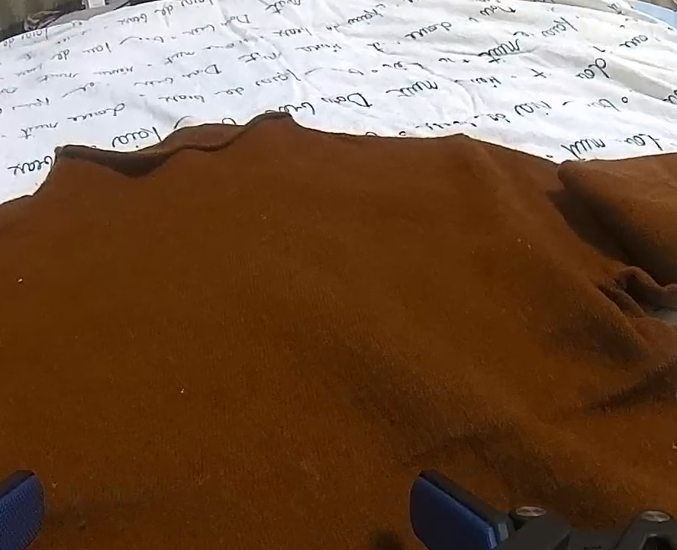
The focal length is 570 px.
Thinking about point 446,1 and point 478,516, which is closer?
point 478,516

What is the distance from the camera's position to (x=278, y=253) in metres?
0.281

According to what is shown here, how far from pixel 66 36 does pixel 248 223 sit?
51.8 centimetres

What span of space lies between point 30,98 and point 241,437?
18.27 inches

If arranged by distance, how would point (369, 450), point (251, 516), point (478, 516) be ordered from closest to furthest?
point (478, 516) → point (251, 516) → point (369, 450)

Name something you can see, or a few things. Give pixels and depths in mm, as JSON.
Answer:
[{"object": "bed", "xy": [311, 45], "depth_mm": 554}, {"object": "brown sweater", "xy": [274, 365], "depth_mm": 223}]

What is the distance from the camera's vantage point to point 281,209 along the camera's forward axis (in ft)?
1.032

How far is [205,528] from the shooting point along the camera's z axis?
0.167 m

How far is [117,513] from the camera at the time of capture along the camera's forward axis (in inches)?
6.65

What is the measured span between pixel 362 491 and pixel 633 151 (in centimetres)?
32.4

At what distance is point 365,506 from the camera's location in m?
0.175

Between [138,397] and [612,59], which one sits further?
[612,59]

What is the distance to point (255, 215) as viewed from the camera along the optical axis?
0.310m

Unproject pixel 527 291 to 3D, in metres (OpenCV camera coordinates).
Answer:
(0.087, 0.006, 0.251)

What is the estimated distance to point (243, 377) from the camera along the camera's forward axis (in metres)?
0.219

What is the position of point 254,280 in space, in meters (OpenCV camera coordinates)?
(-0.039, 0.002, 0.265)

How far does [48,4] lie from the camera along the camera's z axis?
1120 mm

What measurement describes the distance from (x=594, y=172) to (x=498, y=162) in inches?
2.63
